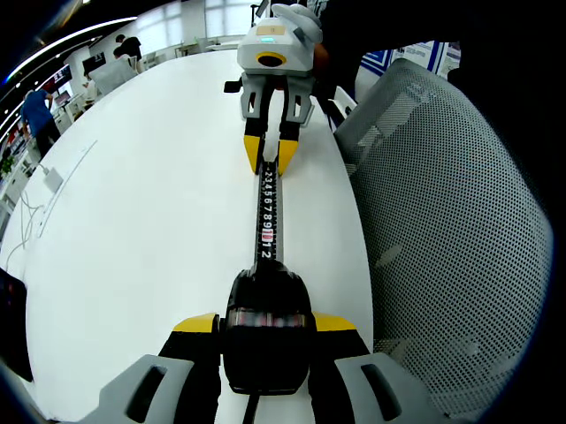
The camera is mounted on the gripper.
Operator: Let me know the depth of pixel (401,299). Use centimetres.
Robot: 14.9 cm.
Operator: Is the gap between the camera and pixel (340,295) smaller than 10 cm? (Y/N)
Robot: N.
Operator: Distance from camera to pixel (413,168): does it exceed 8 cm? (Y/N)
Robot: Y.
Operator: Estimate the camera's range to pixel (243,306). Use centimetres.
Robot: 8.3 cm.
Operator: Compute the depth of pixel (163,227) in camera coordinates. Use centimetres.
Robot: 18.9 cm.
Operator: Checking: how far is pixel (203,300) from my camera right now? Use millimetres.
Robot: 154 mm.
